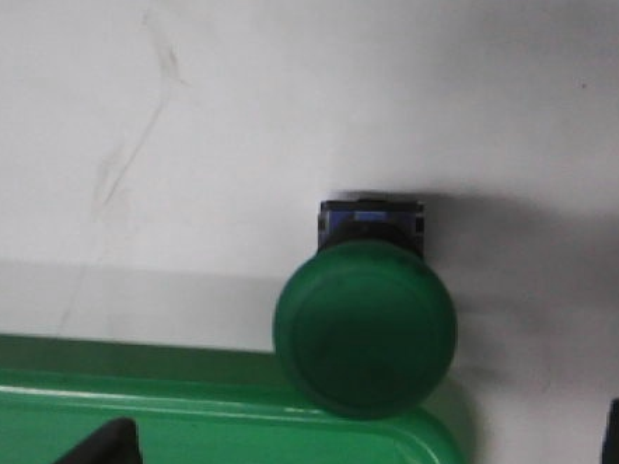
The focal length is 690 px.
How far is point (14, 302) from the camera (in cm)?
22.1
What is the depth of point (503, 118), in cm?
20.7
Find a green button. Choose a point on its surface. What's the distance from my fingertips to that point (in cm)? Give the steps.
Where the fingertips would meet: at (384, 463), depth ≈ 11.7 cm
Green button: at (363, 314), depth ≈ 14.4 cm
Forward = object depth − fingertip depth = 14.4 − 11.7 = 2.7 cm
Right of the fingertips ≈ -0.4 cm
Down from the fingertips ≈ -2.3 cm
Straight-line distance = √(forward² + right² + down²) = √(2.7² + (-0.4)² + (-2.3)²) = 3.6 cm
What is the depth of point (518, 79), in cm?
20.5
